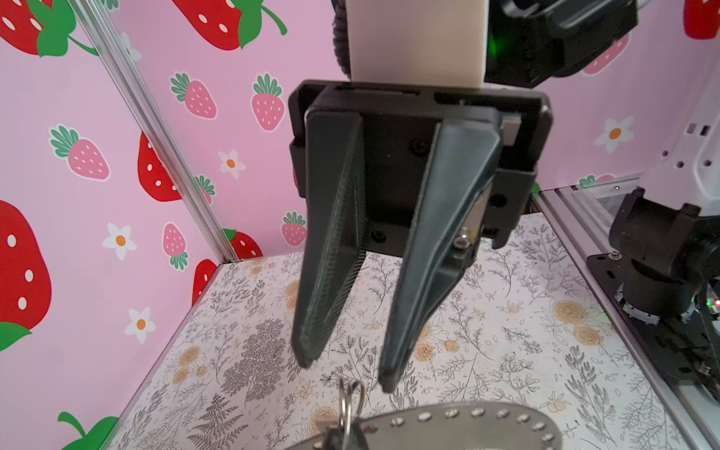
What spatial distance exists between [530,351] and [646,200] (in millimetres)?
200

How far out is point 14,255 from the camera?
16.57 inches

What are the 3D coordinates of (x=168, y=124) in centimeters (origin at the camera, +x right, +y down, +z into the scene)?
(-40.7, -19.5, 69.3)

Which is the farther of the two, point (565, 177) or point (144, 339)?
point (565, 177)

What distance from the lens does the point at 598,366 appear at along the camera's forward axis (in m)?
0.38

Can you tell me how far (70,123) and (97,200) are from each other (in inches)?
4.73

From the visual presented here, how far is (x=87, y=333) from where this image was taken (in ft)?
1.59

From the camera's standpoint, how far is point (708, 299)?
1.313 ft

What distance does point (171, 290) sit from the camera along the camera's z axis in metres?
0.66

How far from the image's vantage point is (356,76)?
137 mm

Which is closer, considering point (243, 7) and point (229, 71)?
point (243, 7)

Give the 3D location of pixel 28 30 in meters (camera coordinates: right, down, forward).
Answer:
(-0.506, -0.277, 0.504)

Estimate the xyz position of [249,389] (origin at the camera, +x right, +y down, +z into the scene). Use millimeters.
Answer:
(-167, 233, 466)

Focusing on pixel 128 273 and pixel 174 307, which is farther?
pixel 174 307

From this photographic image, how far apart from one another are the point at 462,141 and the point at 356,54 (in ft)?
0.18

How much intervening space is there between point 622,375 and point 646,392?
2.3cm

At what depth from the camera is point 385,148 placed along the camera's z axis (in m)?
0.13

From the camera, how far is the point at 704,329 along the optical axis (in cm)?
36.1

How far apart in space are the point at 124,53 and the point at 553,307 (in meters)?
0.84

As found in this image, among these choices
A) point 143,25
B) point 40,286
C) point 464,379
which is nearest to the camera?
point 464,379

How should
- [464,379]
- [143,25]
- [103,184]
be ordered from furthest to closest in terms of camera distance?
[143,25] → [103,184] → [464,379]

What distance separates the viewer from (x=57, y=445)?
16.24 inches

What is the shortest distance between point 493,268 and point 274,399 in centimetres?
39.3
